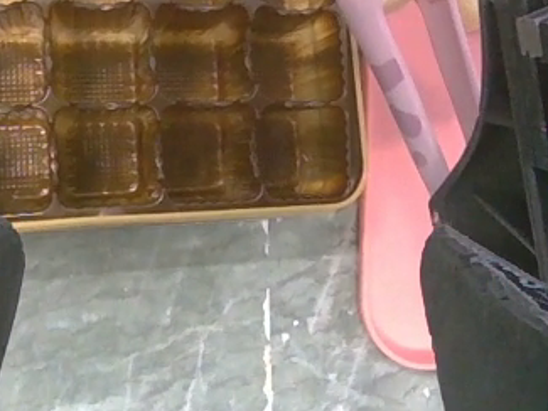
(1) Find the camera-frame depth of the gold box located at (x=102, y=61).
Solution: Approx. 335 millimeters.
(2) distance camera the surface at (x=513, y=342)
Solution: Approx. 99 millimeters.
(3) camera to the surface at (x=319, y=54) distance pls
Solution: Approx. 340 millimeters.
